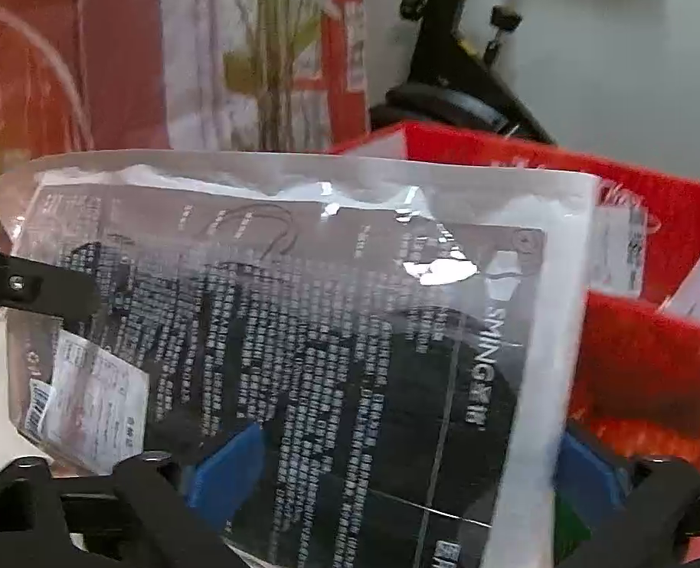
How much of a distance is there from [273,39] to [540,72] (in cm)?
66.5

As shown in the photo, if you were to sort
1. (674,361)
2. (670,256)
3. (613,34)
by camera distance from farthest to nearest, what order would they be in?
(613,34) → (670,256) → (674,361)

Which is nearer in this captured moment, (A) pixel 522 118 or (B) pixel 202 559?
(B) pixel 202 559

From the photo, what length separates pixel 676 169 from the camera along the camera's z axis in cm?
101.9

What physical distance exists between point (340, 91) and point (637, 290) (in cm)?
58.7

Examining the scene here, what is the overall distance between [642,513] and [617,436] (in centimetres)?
20.8

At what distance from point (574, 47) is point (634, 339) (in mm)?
1036

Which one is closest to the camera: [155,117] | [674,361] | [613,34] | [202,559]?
[202,559]

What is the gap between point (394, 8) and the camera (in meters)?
1.220

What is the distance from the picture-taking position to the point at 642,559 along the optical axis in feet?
0.190

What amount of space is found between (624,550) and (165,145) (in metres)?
0.659

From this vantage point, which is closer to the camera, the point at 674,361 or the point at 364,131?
the point at 674,361

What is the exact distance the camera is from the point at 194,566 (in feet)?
0.202

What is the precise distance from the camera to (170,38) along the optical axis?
0.591 meters

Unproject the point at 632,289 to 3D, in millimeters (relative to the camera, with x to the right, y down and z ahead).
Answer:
(234, 4, 435)

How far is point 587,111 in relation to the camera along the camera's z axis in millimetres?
1094

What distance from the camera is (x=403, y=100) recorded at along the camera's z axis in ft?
3.309

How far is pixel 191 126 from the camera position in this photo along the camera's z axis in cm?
66.2

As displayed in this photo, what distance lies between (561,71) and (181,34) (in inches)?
32.45

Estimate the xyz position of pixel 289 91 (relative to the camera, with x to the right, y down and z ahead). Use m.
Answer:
(-0.088, -0.270, 0.773)

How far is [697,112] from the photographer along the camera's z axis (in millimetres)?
949

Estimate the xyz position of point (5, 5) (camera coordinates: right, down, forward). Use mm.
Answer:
(-326, -255, 414)

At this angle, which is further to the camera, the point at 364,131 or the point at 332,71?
the point at 364,131
